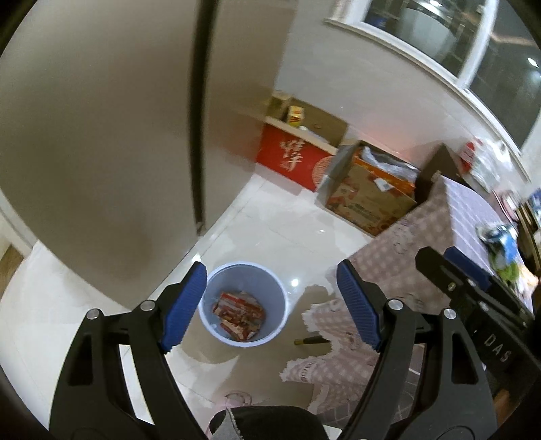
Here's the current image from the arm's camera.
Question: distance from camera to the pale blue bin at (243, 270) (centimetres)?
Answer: 62.3 cm from the camera.

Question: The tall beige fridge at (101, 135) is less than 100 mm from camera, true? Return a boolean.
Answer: false

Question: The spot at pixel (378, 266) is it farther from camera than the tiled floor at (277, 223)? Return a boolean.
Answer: false

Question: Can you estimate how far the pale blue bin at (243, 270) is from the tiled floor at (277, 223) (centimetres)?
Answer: It comes to 43.8 cm.

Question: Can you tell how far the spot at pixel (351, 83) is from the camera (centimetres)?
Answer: About 89.9 cm from the camera.

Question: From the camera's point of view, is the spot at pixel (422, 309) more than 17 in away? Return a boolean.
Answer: false

